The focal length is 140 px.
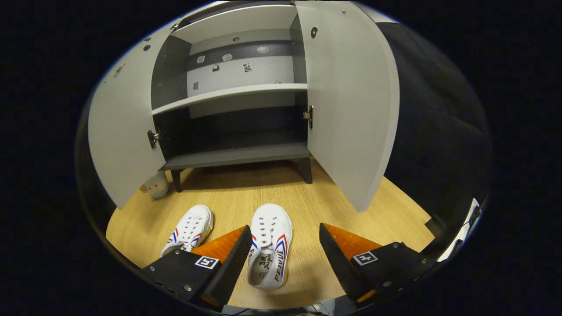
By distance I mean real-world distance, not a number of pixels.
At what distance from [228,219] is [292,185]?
23.1 centimetres

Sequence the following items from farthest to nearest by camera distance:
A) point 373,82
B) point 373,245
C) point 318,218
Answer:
point 318,218 > point 373,82 > point 373,245

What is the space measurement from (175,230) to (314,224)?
1.067 ft

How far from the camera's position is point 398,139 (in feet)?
2.15

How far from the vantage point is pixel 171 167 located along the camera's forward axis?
33.2 cm

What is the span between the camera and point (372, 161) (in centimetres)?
14.2

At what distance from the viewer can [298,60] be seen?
0.39m

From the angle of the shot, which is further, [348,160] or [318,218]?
[318,218]

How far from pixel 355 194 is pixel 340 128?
11.8cm

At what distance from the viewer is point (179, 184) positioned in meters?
0.39

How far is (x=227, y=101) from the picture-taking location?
1.805 feet

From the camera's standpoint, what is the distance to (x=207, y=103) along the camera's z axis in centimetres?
53.4

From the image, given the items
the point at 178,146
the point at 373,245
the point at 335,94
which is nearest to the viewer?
the point at 373,245

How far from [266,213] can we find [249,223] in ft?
0.22

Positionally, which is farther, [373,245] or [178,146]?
[178,146]

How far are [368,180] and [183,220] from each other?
38.4 centimetres

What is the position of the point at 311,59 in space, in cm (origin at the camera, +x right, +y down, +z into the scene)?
(6.7, -25.6, 22.7)

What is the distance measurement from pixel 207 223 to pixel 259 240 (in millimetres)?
141

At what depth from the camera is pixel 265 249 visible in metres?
0.20

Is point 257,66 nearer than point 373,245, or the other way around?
point 373,245

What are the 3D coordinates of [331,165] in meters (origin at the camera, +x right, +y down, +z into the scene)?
(0.095, 0.008, 0.256)

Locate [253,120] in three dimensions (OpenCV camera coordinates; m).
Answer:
(-0.132, -0.217, 0.625)

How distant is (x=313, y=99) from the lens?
28.4cm
